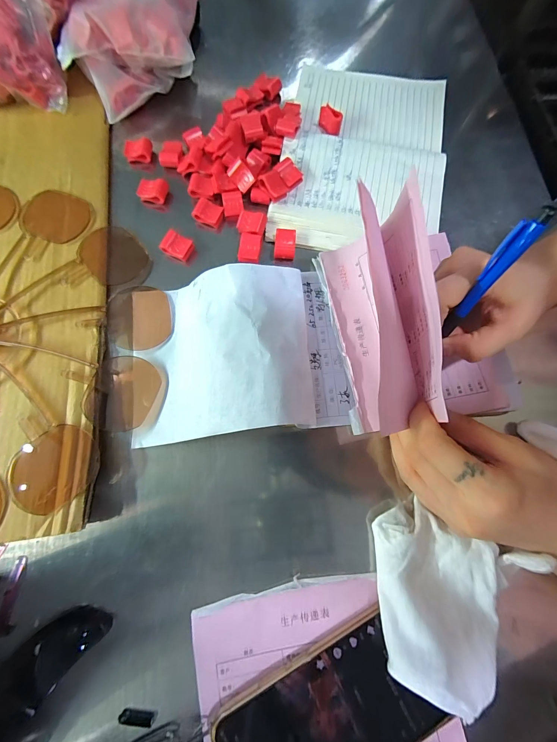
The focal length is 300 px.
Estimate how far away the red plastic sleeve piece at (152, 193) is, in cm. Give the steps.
Edges: (136, 192), (169, 192)
Actual size ≈ 3.4 cm
Size in pixels = 169 − 136 = 33 px
Depth = focal length × actual size ÷ size in pixels = 300 × 3.4 ÷ 33 = 30.9 cm
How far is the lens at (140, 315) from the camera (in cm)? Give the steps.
Edges: (107, 319), (172, 319)
Actual size ≈ 6.1 cm
Size in pixels = 172 − 107 = 65 px
Depth = focal length × actual size ÷ size in pixels = 300 × 6.1 ÷ 65 = 28.2 cm
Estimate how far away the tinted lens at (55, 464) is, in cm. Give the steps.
Edges: (51, 428), (50, 514)
Actual size ≈ 6.6 cm
Size in pixels = √((51 − 50)² + (514 − 428)²) = 86 px
Depth = focal length × actual size ÷ size in pixels = 300 × 6.6 ÷ 86 = 23.0 cm
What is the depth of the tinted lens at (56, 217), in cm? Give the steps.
Edges: (20, 216), (92, 216)
Actual size ≈ 7.0 cm
Size in pixels = 92 − 20 = 72 px
Depth = focal length × actual size ÷ size in pixels = 300 × 7.0 ÷ 72 = 29.2 cm
